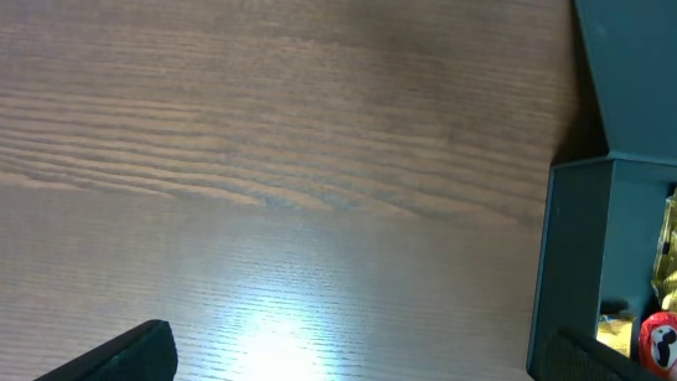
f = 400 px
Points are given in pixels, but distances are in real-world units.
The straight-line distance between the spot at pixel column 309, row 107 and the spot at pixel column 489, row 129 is 15.6 cm.
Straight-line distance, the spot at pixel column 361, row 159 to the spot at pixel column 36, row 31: 30.0 cm.
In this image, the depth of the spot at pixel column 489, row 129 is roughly 34.3 cm.
